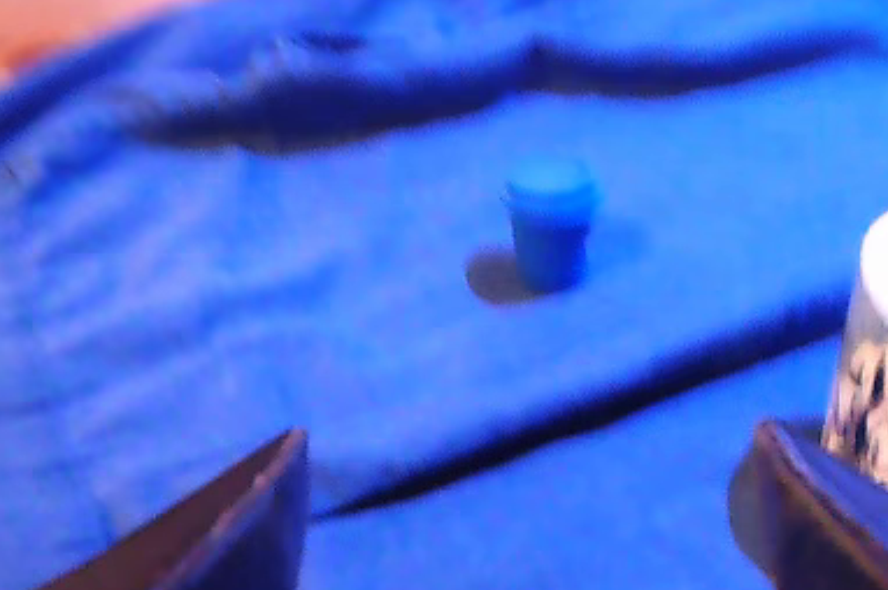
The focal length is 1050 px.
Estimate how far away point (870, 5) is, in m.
0.54
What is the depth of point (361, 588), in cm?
26.7
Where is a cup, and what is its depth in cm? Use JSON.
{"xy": [549, 191], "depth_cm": 35.4}
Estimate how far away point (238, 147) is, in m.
0.44
